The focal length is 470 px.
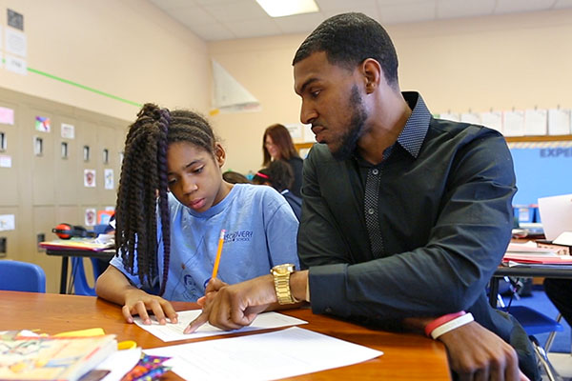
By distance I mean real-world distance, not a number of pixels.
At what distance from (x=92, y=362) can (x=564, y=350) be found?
9.57 feet

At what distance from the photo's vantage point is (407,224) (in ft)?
3.13

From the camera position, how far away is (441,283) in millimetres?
743

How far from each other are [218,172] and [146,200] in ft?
0.71

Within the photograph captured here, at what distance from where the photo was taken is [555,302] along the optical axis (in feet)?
7.21

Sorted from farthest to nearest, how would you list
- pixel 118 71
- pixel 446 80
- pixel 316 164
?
pixel 446 80
pixel 118 71
pixel 316 164

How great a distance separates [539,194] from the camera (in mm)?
4719

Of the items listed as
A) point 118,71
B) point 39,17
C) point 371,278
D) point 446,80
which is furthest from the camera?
point 446,80

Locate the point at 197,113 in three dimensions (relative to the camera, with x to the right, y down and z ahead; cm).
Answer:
(-25, -21, 132)

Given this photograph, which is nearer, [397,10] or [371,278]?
[371,278]

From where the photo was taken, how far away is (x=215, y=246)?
48.9 inches

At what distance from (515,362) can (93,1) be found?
3.96 meters

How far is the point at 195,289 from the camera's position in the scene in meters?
1.22

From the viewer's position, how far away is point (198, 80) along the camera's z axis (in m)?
5.46

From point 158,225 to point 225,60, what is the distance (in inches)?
184

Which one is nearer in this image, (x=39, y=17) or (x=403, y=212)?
(x=403, y=212)

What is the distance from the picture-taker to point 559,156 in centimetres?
468

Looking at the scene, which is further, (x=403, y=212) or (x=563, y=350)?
(x=563, y=350)

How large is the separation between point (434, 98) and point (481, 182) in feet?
14.2

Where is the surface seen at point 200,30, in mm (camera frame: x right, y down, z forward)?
(-950, -1777, 5258)

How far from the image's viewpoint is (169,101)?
4859 mm

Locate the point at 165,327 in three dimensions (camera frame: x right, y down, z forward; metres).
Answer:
(-0.21, 0.24, 0.83)

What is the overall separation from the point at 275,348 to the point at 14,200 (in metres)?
2.94
